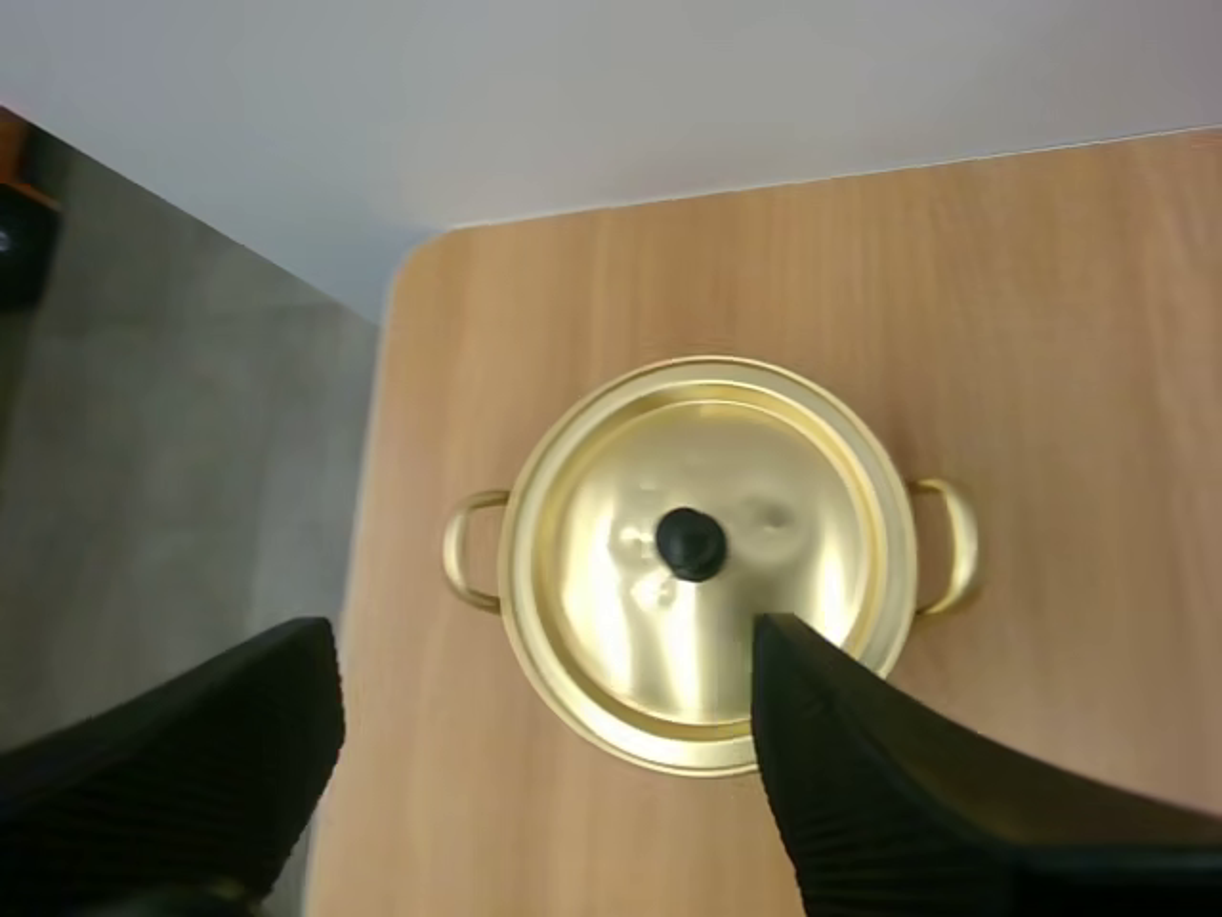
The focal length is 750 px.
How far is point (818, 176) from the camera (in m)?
0.41
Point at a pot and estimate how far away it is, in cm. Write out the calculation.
Pixel: (690, 556)
Edge pixels: (543, 699), (865, 426)
Apparent span = sqrt((865 - 543)^2 + (699 - 426)^2) = 422 px
True span: about 17.2 cm
Depth = focal length * true span / apparent span = 750 * 17.2 / 422 = 30.6 cm
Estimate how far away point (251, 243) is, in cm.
51.5
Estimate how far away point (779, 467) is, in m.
0.30
